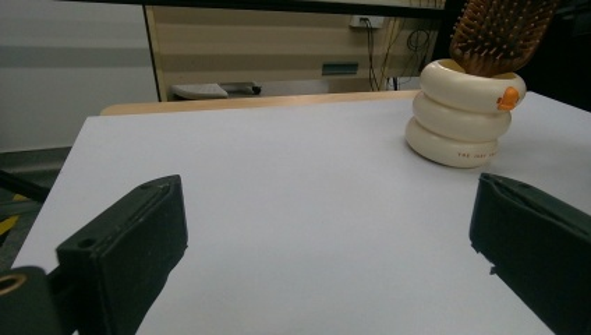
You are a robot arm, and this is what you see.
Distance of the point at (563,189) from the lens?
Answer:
31.8 centimetres
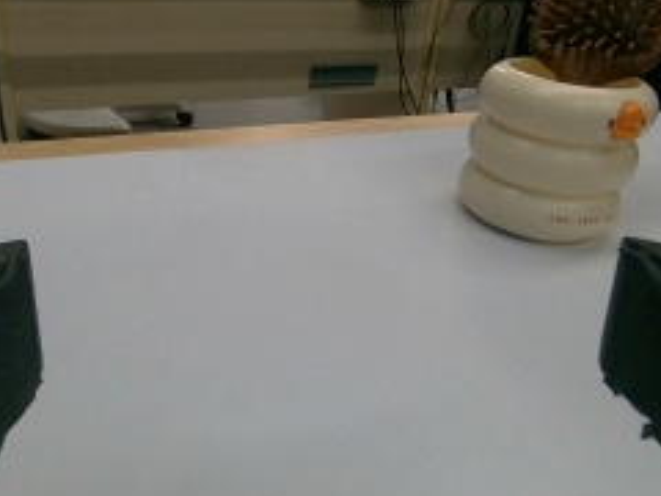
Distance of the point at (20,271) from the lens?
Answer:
8.2 centimetres
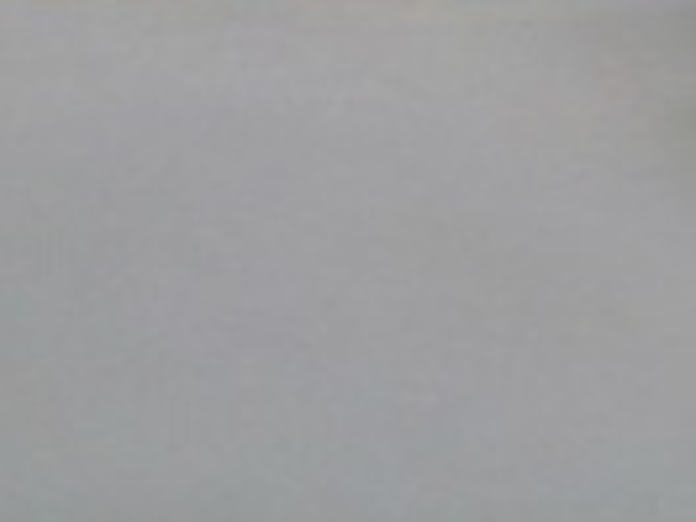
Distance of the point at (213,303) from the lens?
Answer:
27.2 centimetres
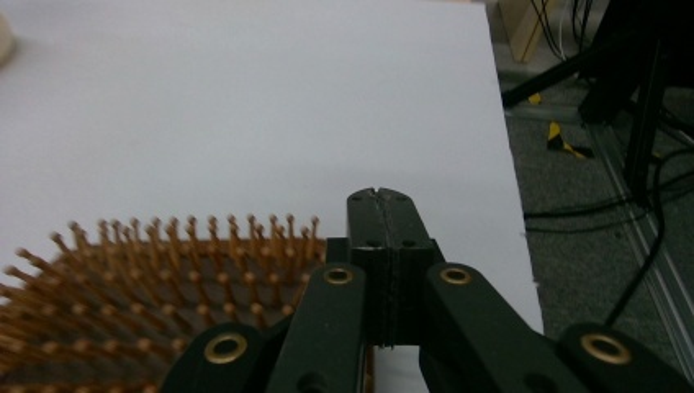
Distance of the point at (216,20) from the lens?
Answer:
29.9 centimetres
